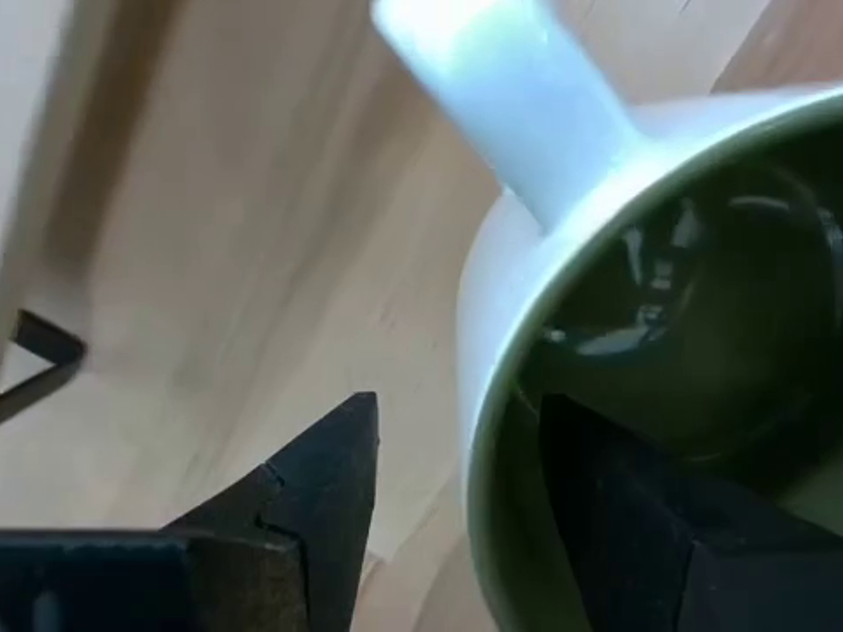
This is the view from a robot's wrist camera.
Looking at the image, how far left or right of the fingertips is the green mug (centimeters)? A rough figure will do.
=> right: 6 cm
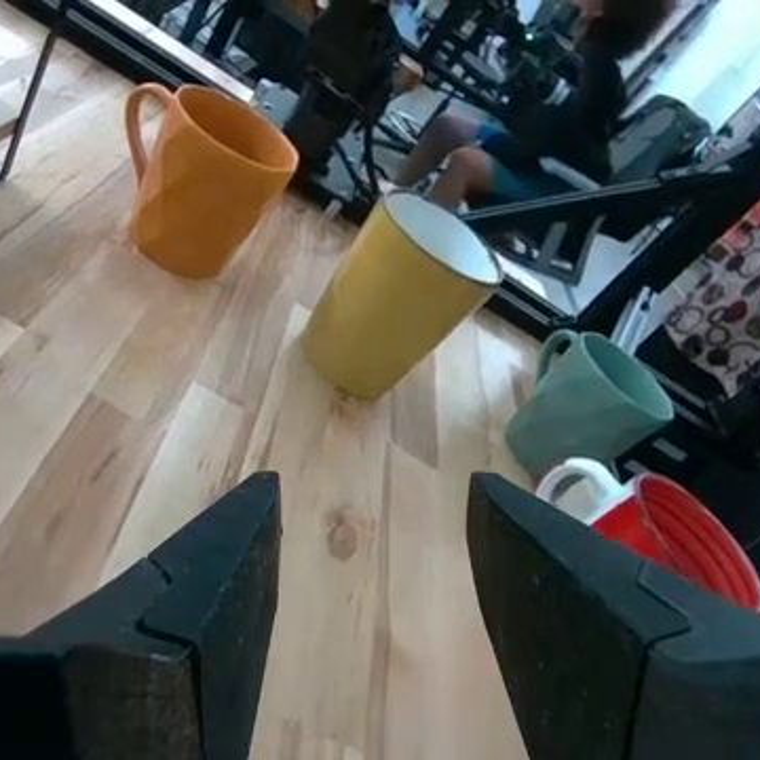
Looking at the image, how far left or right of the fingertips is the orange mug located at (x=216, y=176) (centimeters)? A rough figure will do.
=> left: 7 cm
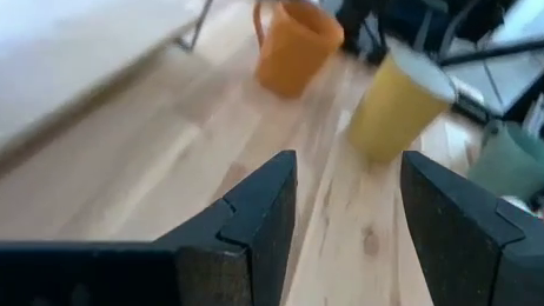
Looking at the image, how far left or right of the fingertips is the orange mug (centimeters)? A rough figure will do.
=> left: 3 cm
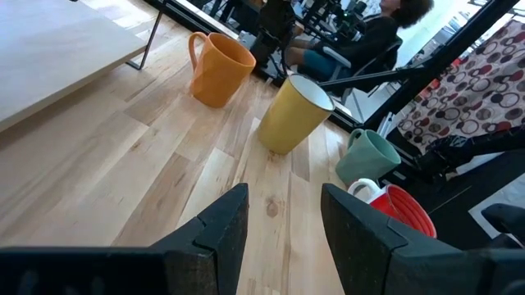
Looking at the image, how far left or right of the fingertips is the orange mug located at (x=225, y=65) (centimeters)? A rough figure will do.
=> left: 7 cm
